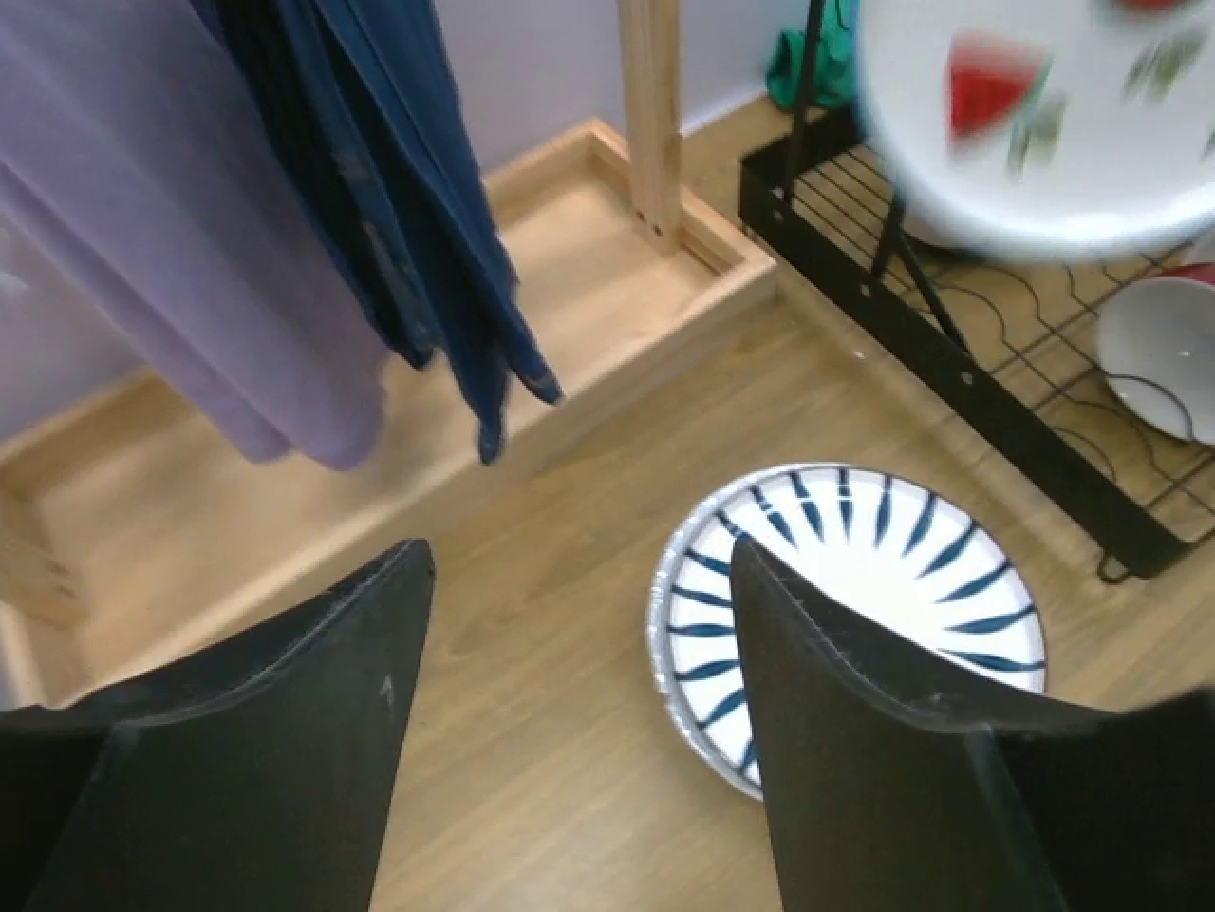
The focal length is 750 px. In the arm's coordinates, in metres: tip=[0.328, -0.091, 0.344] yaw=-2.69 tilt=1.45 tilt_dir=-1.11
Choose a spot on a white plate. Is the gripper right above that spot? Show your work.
White plate: pixel (1124, 185)
Going straight down, the gripper lands at: (663, 808)
Offset right in the picture ≈ 0.193 m
Offset up in the picture ≈ 0.172 m
Picture right, in the arm's axes = (cos(yaw), sin(yaw)) = (cos(-2.69), sin(-2.69)) = (-0.900, -0.436)
Picture up, in the arm's axes = (-sin(yaw), cos(yaw)) = (0.436, -0.900)
Move = offset right × picture right + offset up × picture up = 0.193 × (-0.900, -0.436) + 0.172 × (0.436, -0.900) = (-0.099, -0.239) m
Goal = tip + move = (0.328, -0.091) + (-0.099, -0.239) = (0.229, -0.330) m
Length of the move = √((-0.099)² + (-0.239)²) = 0.259 m
Lined up (within 0.02 m)? 0.259 ≥ 0.02, so no
